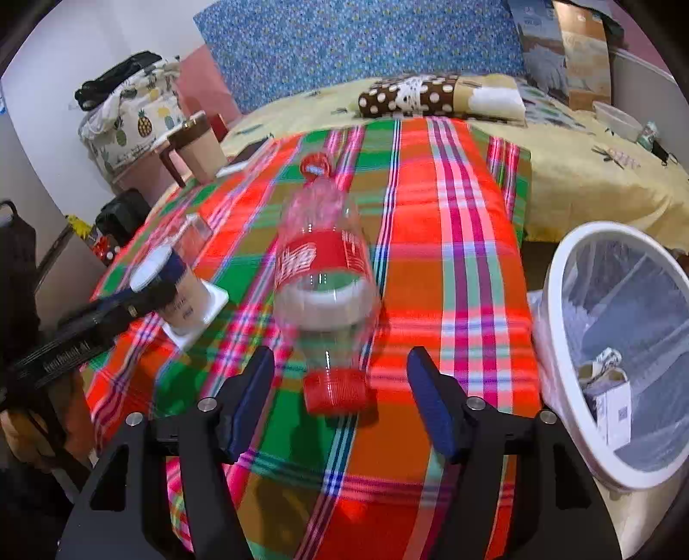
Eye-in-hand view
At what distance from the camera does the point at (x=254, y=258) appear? 0.245 m
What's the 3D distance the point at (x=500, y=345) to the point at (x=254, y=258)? 0.217 m
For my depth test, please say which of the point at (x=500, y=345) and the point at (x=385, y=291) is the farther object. The point at (x=385, y=291)
